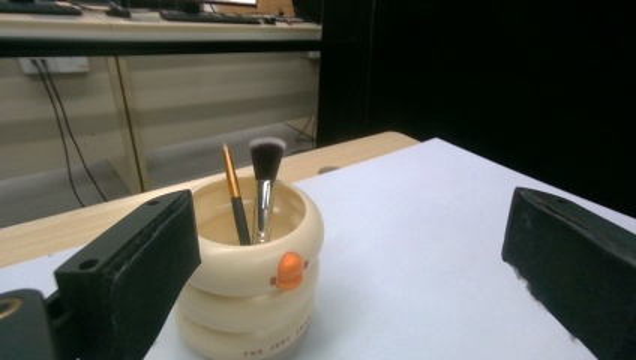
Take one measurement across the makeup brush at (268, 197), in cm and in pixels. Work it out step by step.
Real size ≈ 6.7 cm
Edge pixels: (267, 137), (270, 231)
Size in pixels = sqrt((270 - 267)^2 + (231 - 137)^2) = 94 px
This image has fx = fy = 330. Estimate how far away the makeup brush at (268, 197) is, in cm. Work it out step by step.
Distance = focal length * real size / size in pixels = 330 * 6.7 / 94 = 23.5 cm
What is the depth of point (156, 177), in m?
1.561
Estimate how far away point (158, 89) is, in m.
1.306
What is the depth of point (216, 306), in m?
0.189
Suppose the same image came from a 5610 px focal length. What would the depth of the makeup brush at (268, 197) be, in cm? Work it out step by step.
Distance = focal length * real size / size in pixels = 5610 * 6.7 / 94 = 399.9 cm
